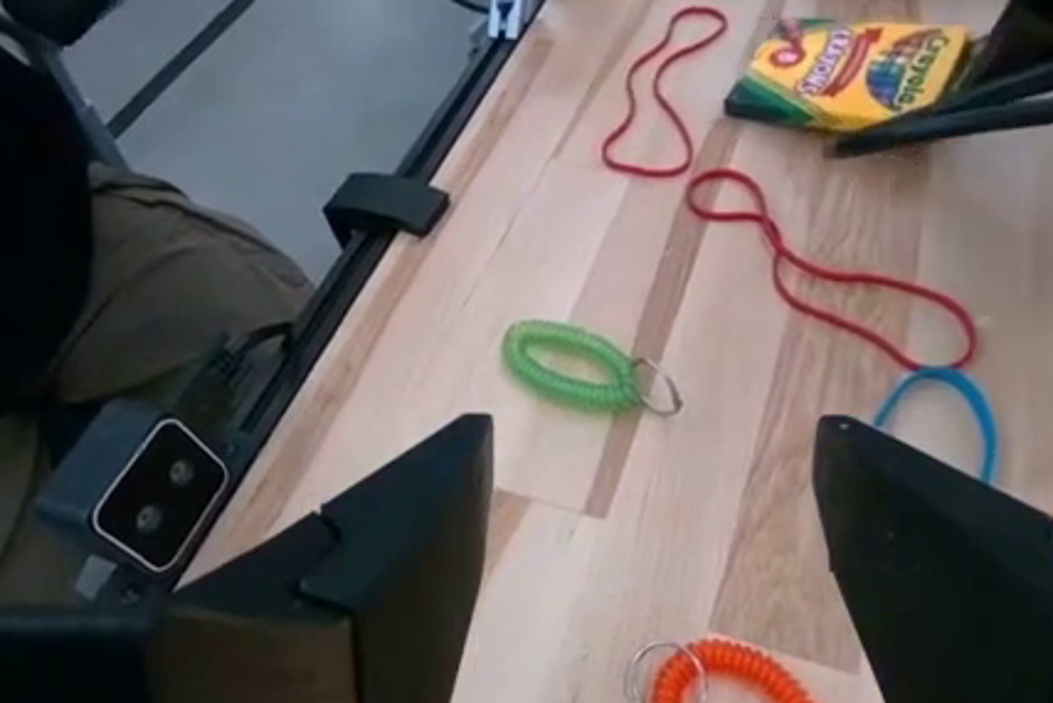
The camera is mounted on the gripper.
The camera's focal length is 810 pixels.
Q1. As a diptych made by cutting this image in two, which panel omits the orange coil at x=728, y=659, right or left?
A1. left

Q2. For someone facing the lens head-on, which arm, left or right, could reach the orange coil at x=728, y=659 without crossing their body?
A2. left

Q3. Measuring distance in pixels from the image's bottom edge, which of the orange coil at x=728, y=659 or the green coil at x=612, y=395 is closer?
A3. the orange coil

